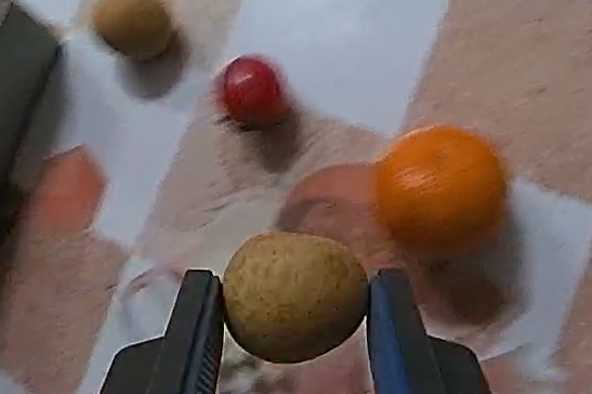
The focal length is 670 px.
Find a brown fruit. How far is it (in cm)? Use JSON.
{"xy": [130, 17], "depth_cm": 21.4}
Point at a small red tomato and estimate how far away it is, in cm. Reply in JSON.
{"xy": [250, 86], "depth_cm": 19.7}
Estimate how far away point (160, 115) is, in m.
0.224
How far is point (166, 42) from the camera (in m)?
0.223
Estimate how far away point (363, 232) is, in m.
0.195
